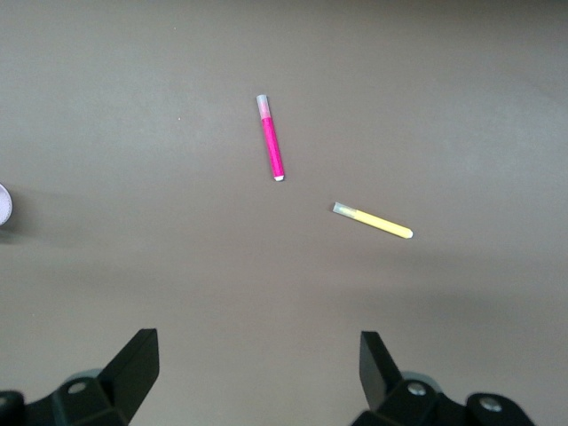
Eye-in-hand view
does the spot at pixel <531, 225> sit further than 1 meter away from the lens
Reply YES or NO.

NO

Can you measure the spot at pixel <424, 264> to the spot at pixel <141, 84>? In meters, please. Just the number.

0.537

Let me know the depth of the spot at pixel <219, 14>. In meters, please. Just the number.

0.521

What's the camera depth reading for the spot at pixel <424, 264>? In meters, please. Just the number.

0.559

Camera-to-spot at pixel <141, 84> range? In meters, please. Just the number.

0.539

